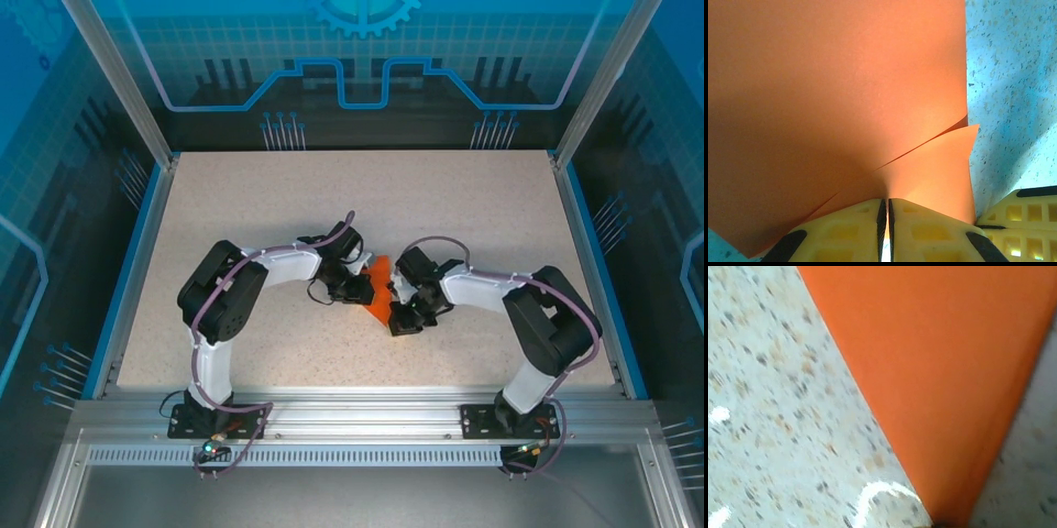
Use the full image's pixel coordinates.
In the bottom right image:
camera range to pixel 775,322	9.5 centimeters
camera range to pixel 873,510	10.2 centimeters
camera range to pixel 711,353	11.3 centimeters
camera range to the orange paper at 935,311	7.0 centimeters
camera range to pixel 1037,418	6.8 centimeters
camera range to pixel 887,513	9.9 centimeters
